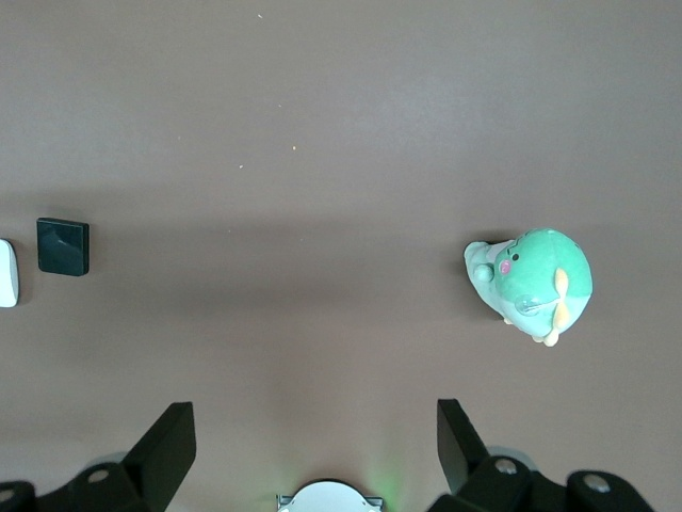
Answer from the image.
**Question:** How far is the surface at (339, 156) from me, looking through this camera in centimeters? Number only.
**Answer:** 58.9

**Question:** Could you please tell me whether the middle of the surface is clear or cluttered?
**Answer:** Clear, apart from tiny specks

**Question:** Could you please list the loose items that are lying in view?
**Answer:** Teal plush toy, black square object, white rounded object

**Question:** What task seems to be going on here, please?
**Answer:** Unclear; perhaps robotic tabletop pick-and-place

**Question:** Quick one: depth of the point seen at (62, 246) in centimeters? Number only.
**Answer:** 62.7

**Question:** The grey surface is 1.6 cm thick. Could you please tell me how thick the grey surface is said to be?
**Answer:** 1.6 cm

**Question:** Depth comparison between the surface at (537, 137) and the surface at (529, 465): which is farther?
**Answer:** surface at (529, 465)

